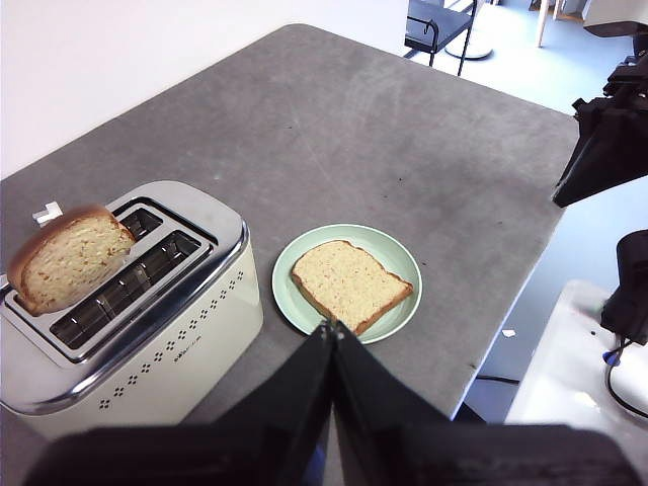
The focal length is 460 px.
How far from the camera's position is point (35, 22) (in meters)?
0.719

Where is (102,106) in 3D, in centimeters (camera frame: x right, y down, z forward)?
(-43.9, -26.3, 88.8)

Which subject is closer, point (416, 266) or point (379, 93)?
point (416, 266)

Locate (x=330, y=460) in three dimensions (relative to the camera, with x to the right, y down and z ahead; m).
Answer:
(-0.001, 0.229, 0.487)

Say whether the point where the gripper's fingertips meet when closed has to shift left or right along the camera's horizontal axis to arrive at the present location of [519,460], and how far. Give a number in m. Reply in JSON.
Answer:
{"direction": "right", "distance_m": 0.021}

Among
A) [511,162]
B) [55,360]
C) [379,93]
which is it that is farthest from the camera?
[379,93]

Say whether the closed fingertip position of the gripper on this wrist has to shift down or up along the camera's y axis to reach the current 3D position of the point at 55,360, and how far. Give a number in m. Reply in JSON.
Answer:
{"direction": "down", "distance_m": 0.065}

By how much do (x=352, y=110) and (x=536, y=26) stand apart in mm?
2837

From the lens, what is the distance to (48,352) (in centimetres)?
36.6

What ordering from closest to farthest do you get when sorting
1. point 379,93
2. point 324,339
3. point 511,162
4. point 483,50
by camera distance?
point 324,339 < point 511,162 < point 379,93 < point 483,50

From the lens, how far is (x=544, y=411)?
52.1 cm

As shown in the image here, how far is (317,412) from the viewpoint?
0.323 feet

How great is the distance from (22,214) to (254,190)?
1.191 feet

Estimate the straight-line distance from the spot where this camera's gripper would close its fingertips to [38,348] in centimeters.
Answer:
33.7

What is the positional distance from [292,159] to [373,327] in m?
0.375

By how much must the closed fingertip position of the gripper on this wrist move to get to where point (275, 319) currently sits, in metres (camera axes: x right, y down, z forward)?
(-0.073, 0.073, 0.469)

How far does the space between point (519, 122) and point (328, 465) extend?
741mm

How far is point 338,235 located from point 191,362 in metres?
0.318

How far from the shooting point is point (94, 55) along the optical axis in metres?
0.827

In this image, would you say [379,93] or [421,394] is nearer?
[421,394]

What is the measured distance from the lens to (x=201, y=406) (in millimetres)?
523

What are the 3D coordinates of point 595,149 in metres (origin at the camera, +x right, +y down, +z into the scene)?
(0.206, -0.073, 0.360)

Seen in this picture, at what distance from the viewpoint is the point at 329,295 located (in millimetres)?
615

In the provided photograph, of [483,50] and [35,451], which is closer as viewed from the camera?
[35,451]

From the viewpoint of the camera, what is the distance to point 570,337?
1.914ft

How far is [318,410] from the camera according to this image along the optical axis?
0.328ft

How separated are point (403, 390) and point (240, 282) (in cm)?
39.3
